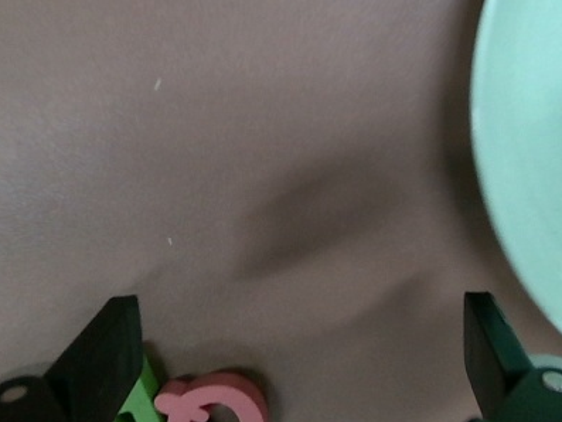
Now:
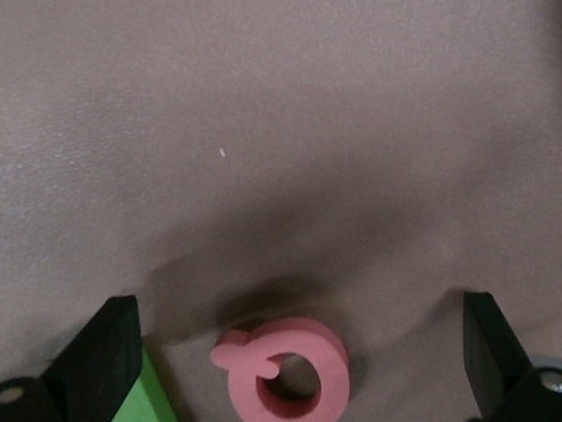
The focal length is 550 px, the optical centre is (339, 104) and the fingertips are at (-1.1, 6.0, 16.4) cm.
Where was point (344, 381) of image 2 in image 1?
out of view
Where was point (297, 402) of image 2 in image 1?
out of view
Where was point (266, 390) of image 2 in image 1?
out of view
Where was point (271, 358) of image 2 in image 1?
[202, 407]
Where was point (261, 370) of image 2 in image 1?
[194, 415]
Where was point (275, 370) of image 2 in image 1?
[205, 416]
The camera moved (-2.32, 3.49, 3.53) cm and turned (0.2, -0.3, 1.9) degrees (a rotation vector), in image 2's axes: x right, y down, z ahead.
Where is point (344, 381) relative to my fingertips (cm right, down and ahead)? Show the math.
Same point in image 1: out of view, so can't triangulate
Depth ≈ 14.5 cm
Right of the camera = (x - centre x) * depth / focal length = (344 - 339) * 14.5 / 550 = 0.1 cm
Down from the camera = (y - centre y) * depth / focal length = (381 - 104) * 14.5 / 550 = 7.3 cm
Offset = (right, down, depth) - fingertips = (0.1, 7.3, 14.5) - (-1.1, 6.0, 16.4) = (1.2, 1.3, -1.9) cm
Between the fingers? maybe
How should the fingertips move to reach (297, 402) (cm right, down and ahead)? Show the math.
Same point in image 1: out of view, so can't triangulate
Depth ≈ 15.3 cm
Right of the camera = (x - centre x) * depth / focal length = (297 - 339) * 15.3 / 550 = -1.2 cm
Down from the camera = (y - centre y) * depth / focal length = (402 - 104) * 15.3 / 550 = 8.3 cm
Offset = (right, down, depth) - fingertips = (-1.2, 8.3, 15.3) - (-1.1, 6.0, 16.4) = (-0.1, 2.3, -1.1) cm
Between the fingers? no
